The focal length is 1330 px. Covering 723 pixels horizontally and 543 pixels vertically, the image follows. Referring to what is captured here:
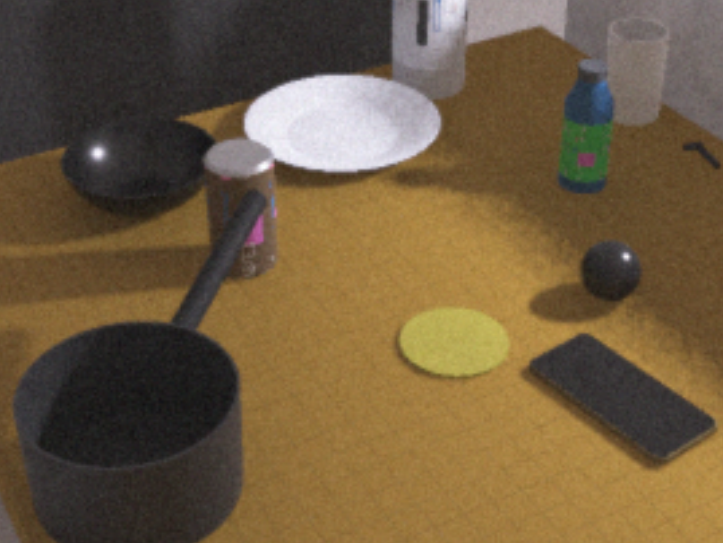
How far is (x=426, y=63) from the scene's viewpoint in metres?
1.55

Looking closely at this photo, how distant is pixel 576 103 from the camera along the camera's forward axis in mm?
1349

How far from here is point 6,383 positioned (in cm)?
115.4

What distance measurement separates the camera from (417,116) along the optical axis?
151.0 cm

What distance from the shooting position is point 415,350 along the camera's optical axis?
1184 millimetres

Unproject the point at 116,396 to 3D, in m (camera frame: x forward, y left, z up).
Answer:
(1.104, 0.203, -0.103)

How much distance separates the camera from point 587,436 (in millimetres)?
1100

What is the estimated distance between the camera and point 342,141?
58.47 inches

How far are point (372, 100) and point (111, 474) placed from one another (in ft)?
2.40

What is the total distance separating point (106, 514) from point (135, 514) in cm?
2.1

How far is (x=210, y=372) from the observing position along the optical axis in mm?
1069

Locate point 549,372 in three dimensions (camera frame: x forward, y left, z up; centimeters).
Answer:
(115.3, -16.2, -8.6)

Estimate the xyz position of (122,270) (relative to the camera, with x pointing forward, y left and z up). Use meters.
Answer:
(1.290, 0.233, 0.001)

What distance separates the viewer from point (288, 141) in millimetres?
1485
